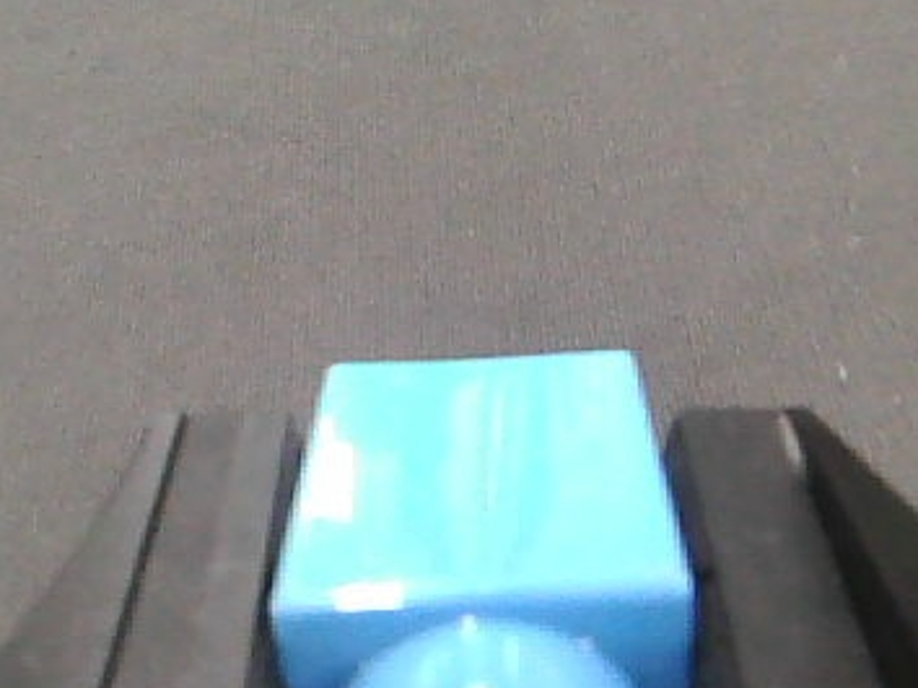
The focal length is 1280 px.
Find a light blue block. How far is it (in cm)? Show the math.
Position in the image: (468, 486)
Endpoints: (283, 555), (687, 571)
Apparent size = sqrt((687 - 283)**2 + (571 - 555)**2) = 404 px
Actual size ~ 2.9 cm
Distance = focal length * actual size / apparent size = 1280 * 2.9 / 404 = 9.2 cm
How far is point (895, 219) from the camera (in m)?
0.410
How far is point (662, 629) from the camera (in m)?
0.090
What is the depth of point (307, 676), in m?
0.090
